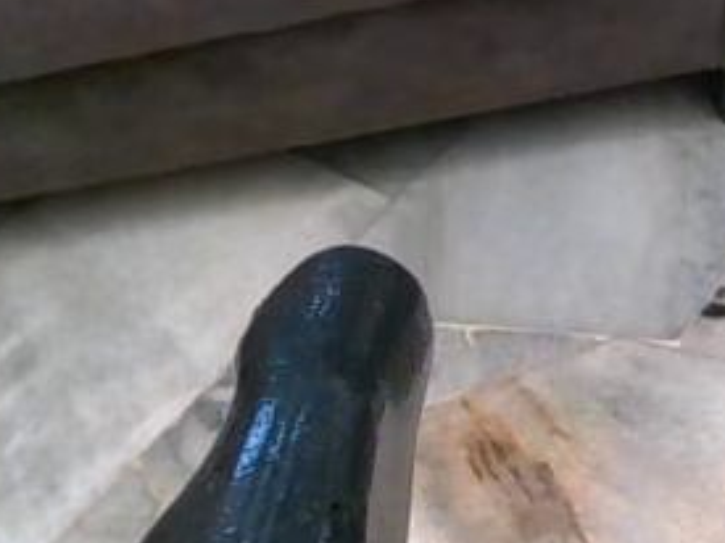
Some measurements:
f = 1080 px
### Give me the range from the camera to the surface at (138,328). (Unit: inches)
Around 36.0in.

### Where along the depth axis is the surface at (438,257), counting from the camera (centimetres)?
I'd estimate 90.6cm.

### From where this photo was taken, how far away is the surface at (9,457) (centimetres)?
About 85.6cm from the camera.

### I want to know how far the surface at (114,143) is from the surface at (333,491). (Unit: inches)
Looks like 33.0in.

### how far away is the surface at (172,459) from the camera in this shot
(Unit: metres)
Depth: 0.826m.

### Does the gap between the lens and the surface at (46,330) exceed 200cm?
No.

